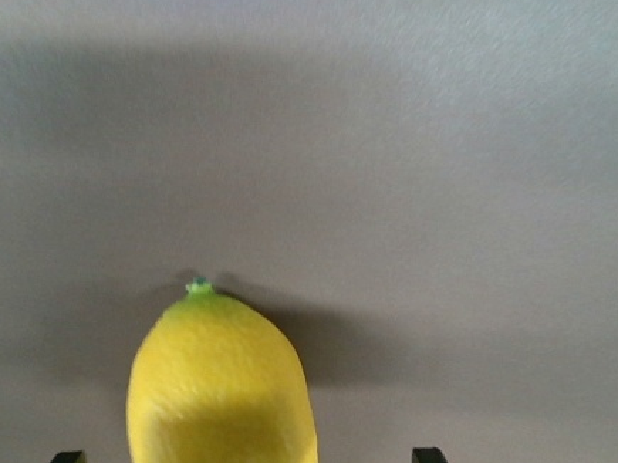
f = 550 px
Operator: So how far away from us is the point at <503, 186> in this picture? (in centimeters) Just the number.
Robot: 19.1
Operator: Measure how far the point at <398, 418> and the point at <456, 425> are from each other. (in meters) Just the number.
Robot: 0.024
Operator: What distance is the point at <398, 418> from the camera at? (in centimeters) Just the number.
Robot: 22.0
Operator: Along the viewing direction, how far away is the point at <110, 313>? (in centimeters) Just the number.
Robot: 20.7
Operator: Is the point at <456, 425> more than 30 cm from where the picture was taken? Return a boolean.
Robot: False
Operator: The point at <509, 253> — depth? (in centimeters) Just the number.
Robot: 19.8
